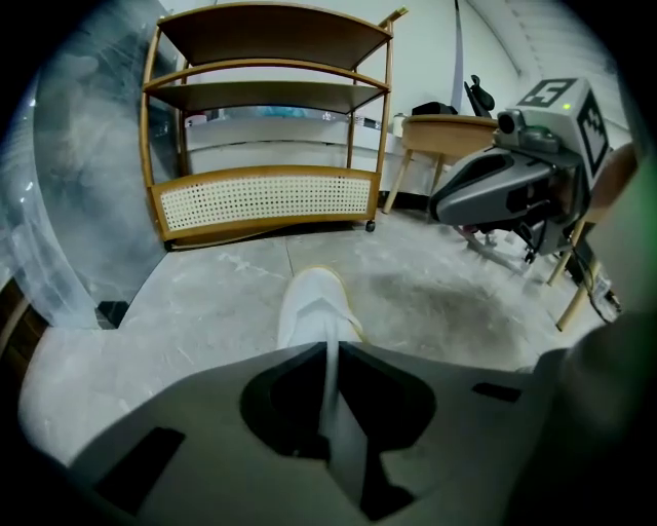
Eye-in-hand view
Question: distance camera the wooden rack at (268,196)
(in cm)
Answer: approx. 36 cm

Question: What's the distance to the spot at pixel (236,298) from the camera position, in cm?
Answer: approx. 25 cm

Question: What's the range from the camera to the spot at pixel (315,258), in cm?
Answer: approx. 37 cm

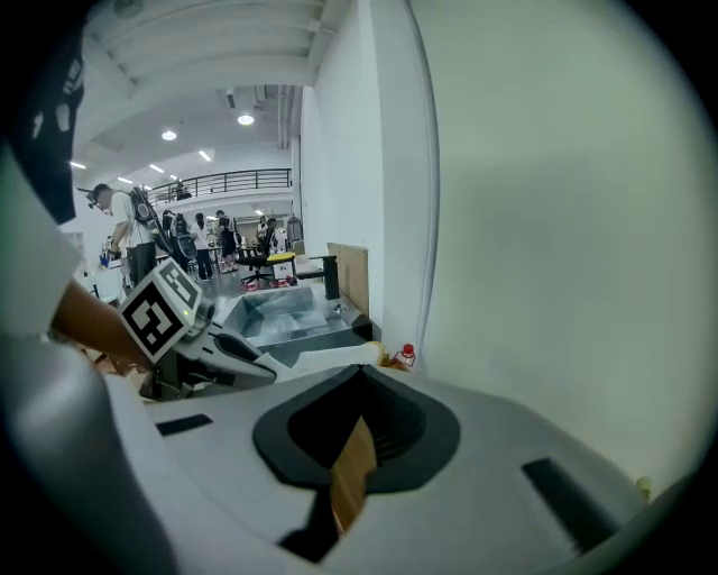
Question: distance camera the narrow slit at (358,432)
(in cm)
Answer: approx. 29 cm

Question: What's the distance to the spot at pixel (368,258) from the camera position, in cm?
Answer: approx. 53 cm

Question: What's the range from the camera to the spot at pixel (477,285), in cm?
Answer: approx. 38 cm

